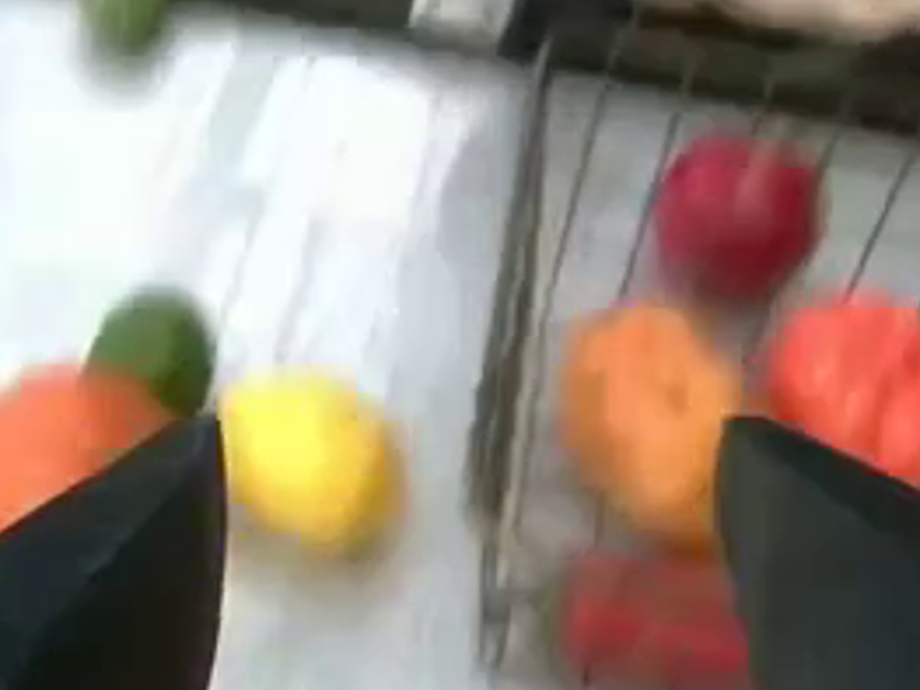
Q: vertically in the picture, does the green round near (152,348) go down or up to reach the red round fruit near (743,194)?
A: up
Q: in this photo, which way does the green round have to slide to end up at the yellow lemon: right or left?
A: right
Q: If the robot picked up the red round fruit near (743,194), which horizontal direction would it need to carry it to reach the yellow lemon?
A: left
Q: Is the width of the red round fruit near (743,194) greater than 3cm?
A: yes
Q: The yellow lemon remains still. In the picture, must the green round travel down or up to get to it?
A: down
